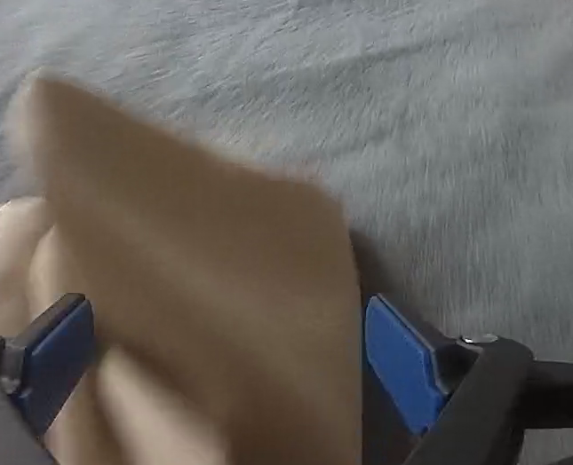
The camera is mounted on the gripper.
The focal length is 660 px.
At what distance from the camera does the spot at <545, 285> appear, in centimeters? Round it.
approx. 24 cm
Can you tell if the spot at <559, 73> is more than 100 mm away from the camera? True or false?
true
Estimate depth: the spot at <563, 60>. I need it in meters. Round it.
approx. 0.30 m
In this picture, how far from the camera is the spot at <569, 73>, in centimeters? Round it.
approx. 30 cm
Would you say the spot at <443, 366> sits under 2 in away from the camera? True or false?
false
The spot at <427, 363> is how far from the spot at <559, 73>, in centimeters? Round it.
approx. 25 cm
